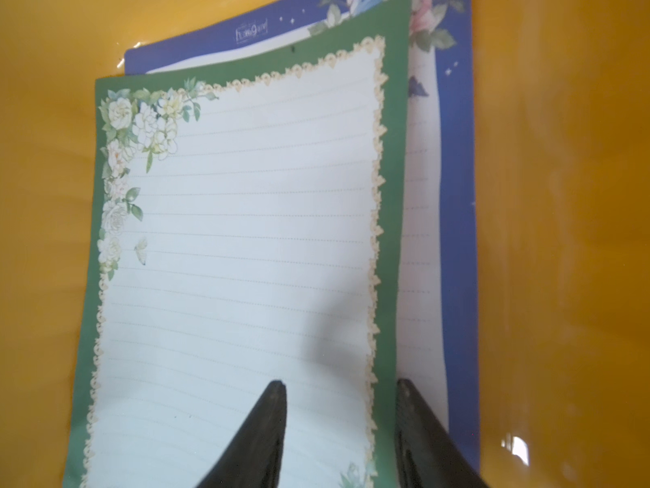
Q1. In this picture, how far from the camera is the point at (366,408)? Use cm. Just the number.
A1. 9.7

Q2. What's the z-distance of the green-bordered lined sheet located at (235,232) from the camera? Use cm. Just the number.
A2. 12.1

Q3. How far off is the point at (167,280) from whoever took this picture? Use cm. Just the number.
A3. 13.6

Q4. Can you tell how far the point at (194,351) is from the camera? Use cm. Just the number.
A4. 13.0

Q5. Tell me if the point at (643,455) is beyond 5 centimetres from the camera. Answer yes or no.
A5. Yes

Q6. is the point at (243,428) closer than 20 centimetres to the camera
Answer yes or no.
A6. Yes

